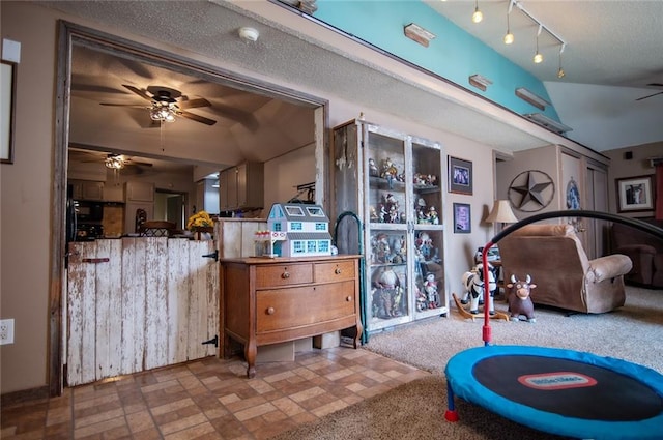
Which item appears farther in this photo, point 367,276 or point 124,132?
point 124,132

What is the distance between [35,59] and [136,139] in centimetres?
312

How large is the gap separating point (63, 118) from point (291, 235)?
1.61 metres

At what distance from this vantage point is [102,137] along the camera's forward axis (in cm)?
457

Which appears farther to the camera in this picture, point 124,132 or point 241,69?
point 124,132

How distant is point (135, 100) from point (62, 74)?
84.2 inches

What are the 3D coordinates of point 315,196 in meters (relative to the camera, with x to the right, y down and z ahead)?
(-0.16, -0.24, 3.27)

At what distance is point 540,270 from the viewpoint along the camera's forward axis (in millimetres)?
3807

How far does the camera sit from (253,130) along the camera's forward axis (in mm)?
5195

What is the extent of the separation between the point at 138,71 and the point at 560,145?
6206mm

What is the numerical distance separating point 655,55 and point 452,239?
3.47m

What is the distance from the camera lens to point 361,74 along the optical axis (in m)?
2.85

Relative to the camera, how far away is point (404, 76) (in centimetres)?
296

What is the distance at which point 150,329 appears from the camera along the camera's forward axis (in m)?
2.38

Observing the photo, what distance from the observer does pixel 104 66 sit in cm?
335

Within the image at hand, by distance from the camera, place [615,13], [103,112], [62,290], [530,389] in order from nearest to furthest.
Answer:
1. [530,389]
2. [62,290]
3. [615,13]
4. [103,112]

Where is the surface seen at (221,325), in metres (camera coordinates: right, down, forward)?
(-0.88, 0.85, 2.62)

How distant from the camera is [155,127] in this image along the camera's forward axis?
4.90 metres

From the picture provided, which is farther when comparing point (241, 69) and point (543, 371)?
point (241, 69)

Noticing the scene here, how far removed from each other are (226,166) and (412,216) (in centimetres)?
406

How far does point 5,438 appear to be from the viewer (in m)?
1.50

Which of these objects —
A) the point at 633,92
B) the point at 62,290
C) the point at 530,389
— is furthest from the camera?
the point at 633,92

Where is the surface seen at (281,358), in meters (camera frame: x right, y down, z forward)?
(-0.38, 1.06, 2.50)
